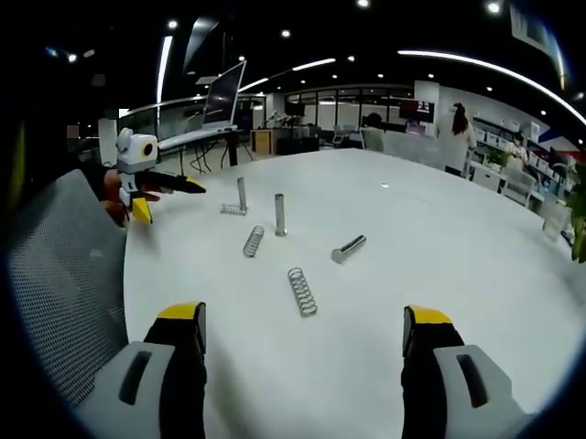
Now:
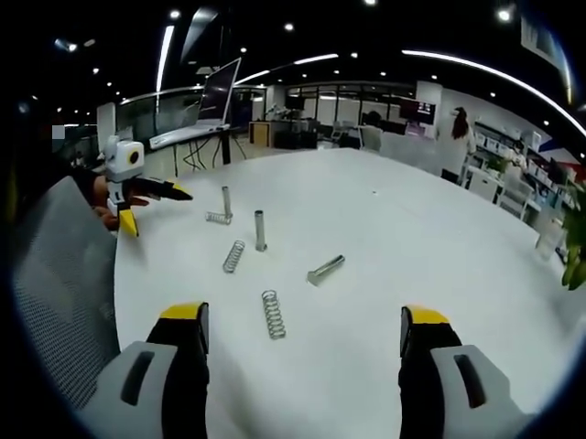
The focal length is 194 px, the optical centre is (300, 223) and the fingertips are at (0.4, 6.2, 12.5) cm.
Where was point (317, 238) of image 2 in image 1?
[335, 222]
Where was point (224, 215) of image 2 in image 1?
[239, 206]
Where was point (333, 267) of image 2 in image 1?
[355, 246]
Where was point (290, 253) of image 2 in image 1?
[311, 236]
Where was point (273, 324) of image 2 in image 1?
[302, 301]
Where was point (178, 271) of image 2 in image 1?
[193, 258]
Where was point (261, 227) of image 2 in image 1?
[281, 211]
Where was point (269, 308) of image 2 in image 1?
[296, 286]
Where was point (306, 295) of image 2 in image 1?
[331, 273]
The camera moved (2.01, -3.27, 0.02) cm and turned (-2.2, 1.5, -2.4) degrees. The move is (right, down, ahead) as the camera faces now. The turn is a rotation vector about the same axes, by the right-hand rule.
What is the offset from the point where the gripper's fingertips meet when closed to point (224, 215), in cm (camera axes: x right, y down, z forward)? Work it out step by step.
Same point in image 1: (239, 206)
Lens distortion: small
Without the rotation = (239, 206) rotated by (2.2, -1.5, 2.4) degrees = (234, 196)
Shift in y = 196 − 215 = -19 px
Pixels from centre = 196 − 223 = -27 px
Depth = (focal length × move down − pixels from centre × move ahead) ÷ shift = (194 × (-3.27) − (-27) × 0.02) ÷ (-19) = (-634.38 − (-0.54)) ÷ (-19) = -633.84 ÷ (-19) = 33.4 cm
Right of the camera ≈ -13.8 cm
Down from the camera ≈ -1.4 cm
From the fingertips = (right, down, depth) − fingertips = (-13.8, -1.4, 33.4) − (0.4, 6.2, 12.5) = (-14.2, -7.6, 20.9) cm
If I closed now, would that point be between the fingertips? no
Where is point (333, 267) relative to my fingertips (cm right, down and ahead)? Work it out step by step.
Same point in image 1: (355, 246)
Lens distortion: small
Without the rotation = (355, 246) rotated by (2.2, -1.5, 2.4) degrees = (349, 240)
Shift in y = 240 − 267 = -27 px
Pixels from centre = 240 − 223 = 17 px
Depth = (focal length × move down − pixels from centre × move ahead) ÷ shift = (194 × (-3.27) − 17 × 0.02) ÷ (-27) = (-634.38 − 0.34) ÷ (-27) = -634.72 ÷ (-27) = 23.5 cm
Right of the camera ≈ 4.1 cm
Down from the camera ≈ 5.6 cm
From the fingertips = (right, down, depth) − fingertips = (4.1, 5.6, 23.5) − (0.4, 6.2, 12.5) = (3.7, -0.6, 11.0) cm
If I closed now, would that point be between the fingertips? no
